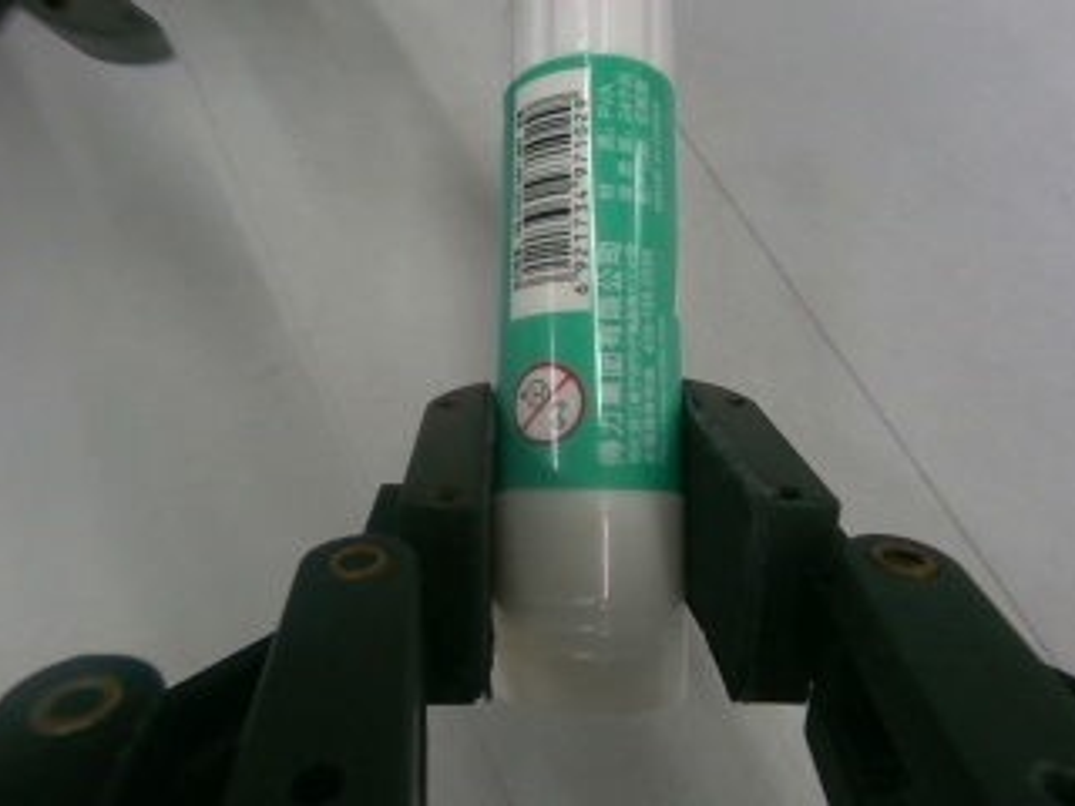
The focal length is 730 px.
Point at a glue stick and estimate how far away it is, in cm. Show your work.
Pixel: (586, 381)
Edges: (502, 355), (676, 355)
Apparent size = 676 - 502 = 174 px
Real size ~ 1.9 cm
Distance = focal length * real size / apparent size = 730 * 1.9 / 174 = 8.0 cm
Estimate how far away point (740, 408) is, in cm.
8.6
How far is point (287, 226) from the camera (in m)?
0.164
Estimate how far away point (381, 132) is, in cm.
16.6
